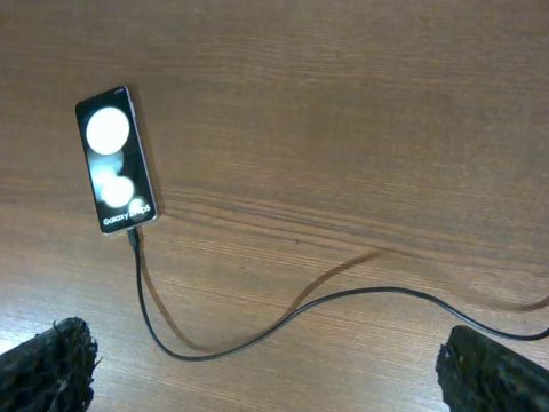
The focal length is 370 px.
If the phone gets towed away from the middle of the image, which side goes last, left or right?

right

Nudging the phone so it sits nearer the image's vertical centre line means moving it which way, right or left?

right

